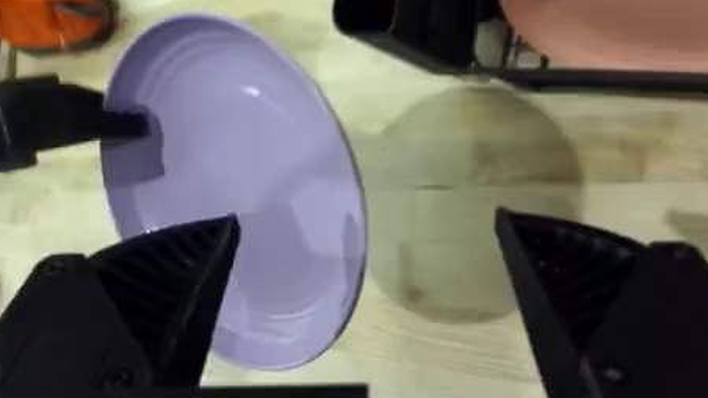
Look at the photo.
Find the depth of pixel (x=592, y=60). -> 349 millimetres
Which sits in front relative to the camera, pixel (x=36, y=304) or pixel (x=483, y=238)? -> pixel (x=36, y=304)
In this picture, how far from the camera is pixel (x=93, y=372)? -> 123 millimetres
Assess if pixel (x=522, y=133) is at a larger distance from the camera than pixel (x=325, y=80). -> no
